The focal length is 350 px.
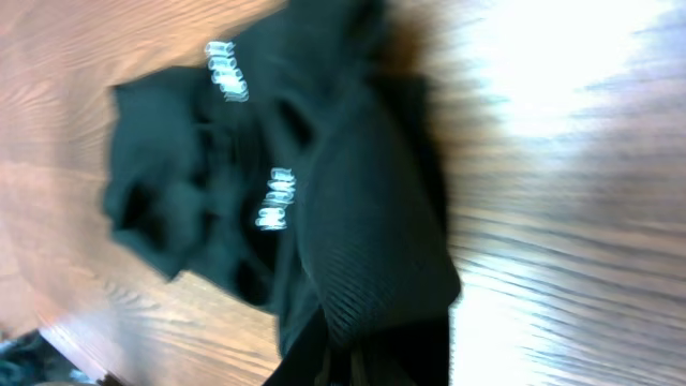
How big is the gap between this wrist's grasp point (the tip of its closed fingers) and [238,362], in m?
0.31

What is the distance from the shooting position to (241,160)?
0.23 m

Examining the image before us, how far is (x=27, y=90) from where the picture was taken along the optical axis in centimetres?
51.3

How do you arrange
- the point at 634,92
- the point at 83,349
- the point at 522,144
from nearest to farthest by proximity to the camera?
the point at 634,92 → the point at 522,144 → the point at 83,349

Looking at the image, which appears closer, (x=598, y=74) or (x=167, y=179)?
(x=598, y=74)

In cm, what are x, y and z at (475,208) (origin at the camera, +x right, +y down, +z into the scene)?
(7.1, 0.9, 18.1)

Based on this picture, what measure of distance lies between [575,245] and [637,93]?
0.223ft

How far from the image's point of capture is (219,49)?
23.0cm

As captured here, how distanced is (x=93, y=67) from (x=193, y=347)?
1.098ft

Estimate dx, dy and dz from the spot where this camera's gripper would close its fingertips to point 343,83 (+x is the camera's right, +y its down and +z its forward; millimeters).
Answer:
(2, -89, 80)

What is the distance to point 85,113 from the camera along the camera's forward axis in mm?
419

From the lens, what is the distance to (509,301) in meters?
0.18

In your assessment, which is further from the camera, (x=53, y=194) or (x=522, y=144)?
(x=53, y=194)

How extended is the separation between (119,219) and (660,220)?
397 mm

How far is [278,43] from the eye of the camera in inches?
7.50

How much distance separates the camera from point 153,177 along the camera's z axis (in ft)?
1.01

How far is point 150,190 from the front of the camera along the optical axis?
31.6 cm

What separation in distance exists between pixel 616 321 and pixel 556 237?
1.76 inches

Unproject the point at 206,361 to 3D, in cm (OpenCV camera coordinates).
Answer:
(-15.1, 19.2, 38.9)

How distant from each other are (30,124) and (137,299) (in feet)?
1.12

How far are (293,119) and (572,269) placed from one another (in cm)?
16.1

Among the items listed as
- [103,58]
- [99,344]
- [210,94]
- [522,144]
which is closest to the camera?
[522,144]

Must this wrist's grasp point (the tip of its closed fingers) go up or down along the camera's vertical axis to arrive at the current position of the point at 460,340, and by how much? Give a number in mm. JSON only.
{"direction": "down", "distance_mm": 53}

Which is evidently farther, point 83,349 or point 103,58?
point 83,349

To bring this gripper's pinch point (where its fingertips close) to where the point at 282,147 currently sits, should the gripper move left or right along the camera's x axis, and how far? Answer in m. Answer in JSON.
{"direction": "left", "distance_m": 0.034}

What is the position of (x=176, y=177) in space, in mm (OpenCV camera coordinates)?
(-135, -11, 285)

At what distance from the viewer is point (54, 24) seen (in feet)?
1.35
